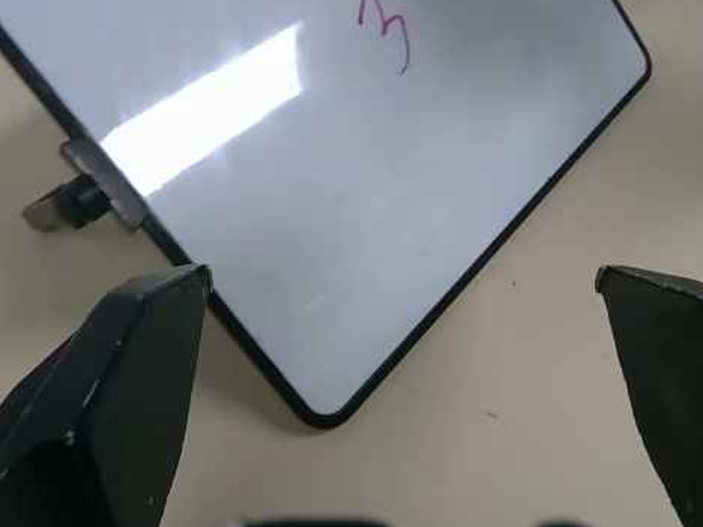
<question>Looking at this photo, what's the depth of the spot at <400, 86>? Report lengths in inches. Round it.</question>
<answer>about 8 inches</answer>
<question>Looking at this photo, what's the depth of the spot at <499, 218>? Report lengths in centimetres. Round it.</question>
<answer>about 23 centimetres</answer>
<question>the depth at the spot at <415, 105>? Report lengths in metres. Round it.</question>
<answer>about 0.22 metres</answer>
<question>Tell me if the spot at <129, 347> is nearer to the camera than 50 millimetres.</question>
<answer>nope</answer>
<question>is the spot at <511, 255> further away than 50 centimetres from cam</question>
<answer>nope</answer>
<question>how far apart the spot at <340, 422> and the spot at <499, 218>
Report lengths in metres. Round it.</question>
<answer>about 0.10 metres</answer>
